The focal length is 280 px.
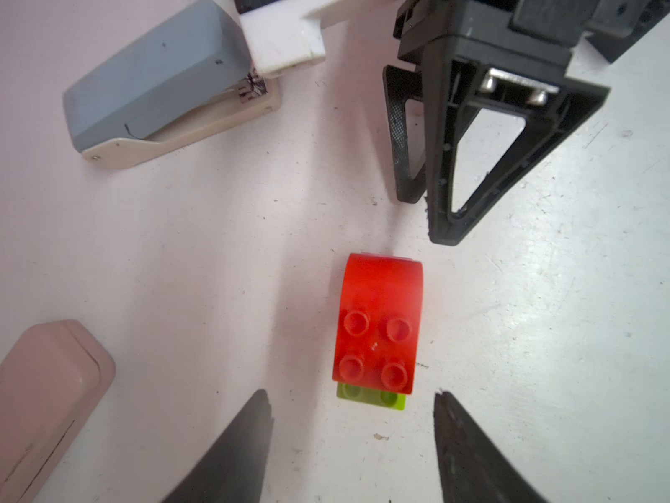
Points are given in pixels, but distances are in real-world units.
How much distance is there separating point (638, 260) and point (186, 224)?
1.058 feet

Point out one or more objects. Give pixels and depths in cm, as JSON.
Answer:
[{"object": "grey stapler", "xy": [155, 82], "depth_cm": 17.4}]

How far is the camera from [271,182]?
220 millimetres

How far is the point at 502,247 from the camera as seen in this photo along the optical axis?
0.612ft

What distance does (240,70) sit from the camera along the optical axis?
17.7cm

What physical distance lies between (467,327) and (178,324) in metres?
0.221

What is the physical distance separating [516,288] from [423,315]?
0.064 m

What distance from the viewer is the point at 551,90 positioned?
0.097m

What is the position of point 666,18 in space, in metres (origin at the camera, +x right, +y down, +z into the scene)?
(0.218, -0.143, 0.171)

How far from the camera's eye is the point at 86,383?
0.217 m

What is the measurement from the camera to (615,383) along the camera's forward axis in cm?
17.1

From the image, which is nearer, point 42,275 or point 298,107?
point 298,107

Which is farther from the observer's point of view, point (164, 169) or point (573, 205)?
point (164, 169)

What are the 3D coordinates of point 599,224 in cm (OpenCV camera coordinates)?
(17.4, -1.7, 17.5)

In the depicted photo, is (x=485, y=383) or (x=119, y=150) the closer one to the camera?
(x=485, y=383)

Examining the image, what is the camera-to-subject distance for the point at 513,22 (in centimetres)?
8.8

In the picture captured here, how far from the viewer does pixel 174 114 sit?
20.0 centimetres

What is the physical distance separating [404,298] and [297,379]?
0.136m
